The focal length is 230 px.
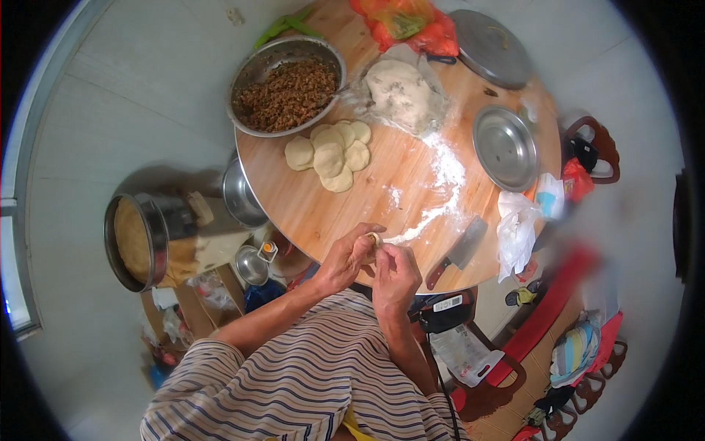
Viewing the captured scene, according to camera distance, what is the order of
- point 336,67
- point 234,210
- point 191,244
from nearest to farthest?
point 336,67 < point 191,244 < point 234,210

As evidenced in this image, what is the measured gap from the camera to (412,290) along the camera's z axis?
1.079ft

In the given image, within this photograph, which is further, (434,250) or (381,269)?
(434,250)

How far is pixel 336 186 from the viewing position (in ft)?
2.155

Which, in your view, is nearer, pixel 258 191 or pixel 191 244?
pixel 258 191

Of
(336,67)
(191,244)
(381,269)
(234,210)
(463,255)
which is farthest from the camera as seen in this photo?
(234,210)

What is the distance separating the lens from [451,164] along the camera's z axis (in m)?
0.643

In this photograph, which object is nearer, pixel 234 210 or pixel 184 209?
pixel 184 209

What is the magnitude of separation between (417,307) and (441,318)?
0.476 ft

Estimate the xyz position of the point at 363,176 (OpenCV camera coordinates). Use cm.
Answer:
(5.4, -14.6, 66.2)

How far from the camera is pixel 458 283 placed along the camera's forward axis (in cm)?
66.5

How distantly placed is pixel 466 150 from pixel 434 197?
204 millimetres

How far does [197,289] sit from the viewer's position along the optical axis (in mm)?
1258

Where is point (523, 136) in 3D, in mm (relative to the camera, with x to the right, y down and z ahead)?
(643, -320, 577)

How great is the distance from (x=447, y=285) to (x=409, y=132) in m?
0.500

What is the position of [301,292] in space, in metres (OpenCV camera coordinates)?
(-0.071, 0.112, 0.359)

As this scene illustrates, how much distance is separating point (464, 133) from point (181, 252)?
1.117 m

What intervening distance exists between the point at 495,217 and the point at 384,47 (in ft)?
2.348

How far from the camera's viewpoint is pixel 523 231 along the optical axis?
23.13 inches

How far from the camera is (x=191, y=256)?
763 mm

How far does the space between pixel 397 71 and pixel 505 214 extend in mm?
576

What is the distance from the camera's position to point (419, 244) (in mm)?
663

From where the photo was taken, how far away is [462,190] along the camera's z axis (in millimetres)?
648
